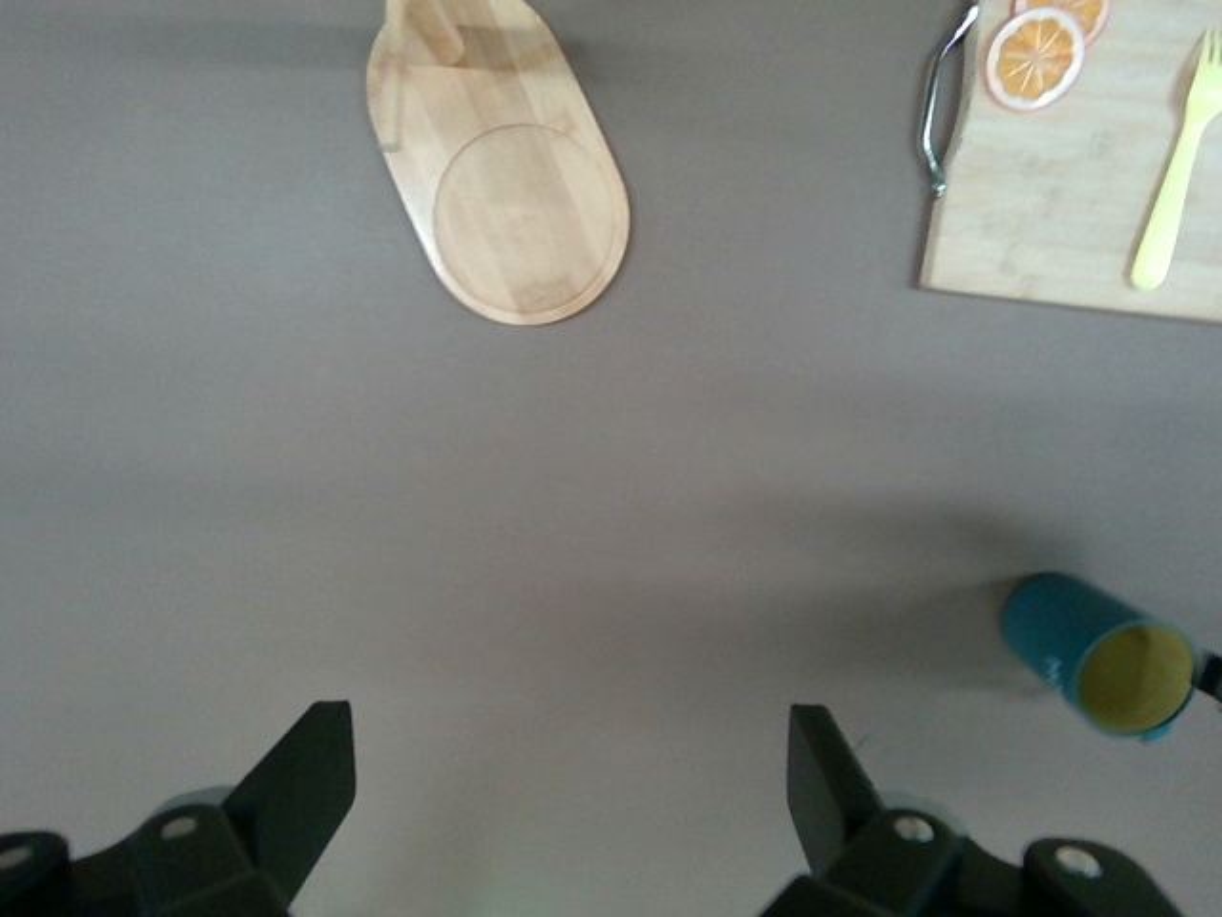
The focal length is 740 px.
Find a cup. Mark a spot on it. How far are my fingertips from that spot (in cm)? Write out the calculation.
Where the fingertips would meet: pixel (570, 746), depth ≈ 16.4 cm
Cup: pixel (1121, 667), depth ≈ 51.6 cm
Ahead = object depth - fingertip depth = 51.6 - 16.4 = 35.2 cm
Right of the fingertips ≈ 36.5 cm
Down from the fingertips ≈ 7.9 cm
Straight-line distance = sqrt(ahead^2 + right^2 + down^2) = sqrt(35.2^2 + 36.5^2 + 7.9^2) = 51.3 cm
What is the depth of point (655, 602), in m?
0.560
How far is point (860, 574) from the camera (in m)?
0.557
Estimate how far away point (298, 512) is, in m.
0.542
